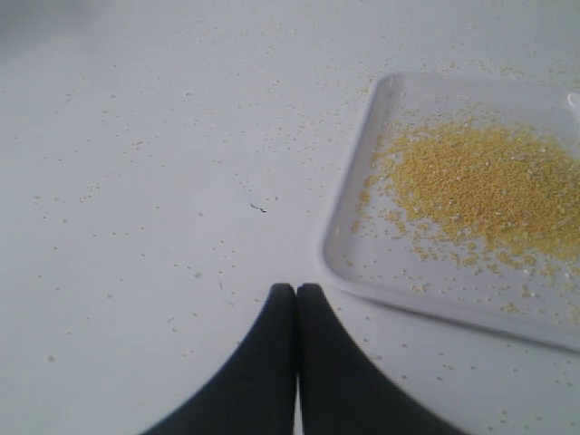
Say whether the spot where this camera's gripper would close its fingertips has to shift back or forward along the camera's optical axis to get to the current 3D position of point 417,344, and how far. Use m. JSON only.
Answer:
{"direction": "forward", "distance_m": 0.127}

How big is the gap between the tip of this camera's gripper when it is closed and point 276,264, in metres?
0.170

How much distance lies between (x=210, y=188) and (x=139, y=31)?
319 mm

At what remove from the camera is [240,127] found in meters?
0.402

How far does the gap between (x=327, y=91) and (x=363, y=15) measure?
18.0 cm

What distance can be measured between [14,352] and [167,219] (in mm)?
119

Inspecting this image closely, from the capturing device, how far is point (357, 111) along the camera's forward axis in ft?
1.349

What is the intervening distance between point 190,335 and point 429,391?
132 mm

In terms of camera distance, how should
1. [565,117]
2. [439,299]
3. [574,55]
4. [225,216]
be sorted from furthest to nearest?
[574,55] → [565,117] → [225,216] → [439,299]

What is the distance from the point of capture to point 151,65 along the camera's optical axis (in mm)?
495

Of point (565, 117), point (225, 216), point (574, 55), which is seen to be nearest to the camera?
point (225, 216)

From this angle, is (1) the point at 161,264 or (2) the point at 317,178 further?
(2) the point at 317,178

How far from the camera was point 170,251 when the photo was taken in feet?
0.987

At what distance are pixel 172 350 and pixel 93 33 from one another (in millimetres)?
460

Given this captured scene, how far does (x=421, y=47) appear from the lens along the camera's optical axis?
0.493m

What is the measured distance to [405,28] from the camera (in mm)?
528

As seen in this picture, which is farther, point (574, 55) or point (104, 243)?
point (574, 55)

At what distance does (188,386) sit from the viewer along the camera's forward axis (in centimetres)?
23.6

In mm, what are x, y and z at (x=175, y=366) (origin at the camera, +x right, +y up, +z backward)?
(-61, -92, -244)

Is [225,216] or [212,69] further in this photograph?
[212,69]

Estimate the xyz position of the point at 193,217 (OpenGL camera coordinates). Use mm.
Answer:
(-69, -15, -322)

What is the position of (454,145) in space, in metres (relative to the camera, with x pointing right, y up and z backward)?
(0.134, 0.042, -0.362)

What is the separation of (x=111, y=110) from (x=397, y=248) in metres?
0.303

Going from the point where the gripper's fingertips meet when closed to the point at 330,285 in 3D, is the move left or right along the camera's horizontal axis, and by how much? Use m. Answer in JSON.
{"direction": "right", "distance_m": 0.024}

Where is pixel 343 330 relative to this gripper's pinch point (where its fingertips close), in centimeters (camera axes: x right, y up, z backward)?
(0.9, 0.5, 3.0)

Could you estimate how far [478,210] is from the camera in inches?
12.17

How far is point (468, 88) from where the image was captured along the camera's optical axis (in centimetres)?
42.3
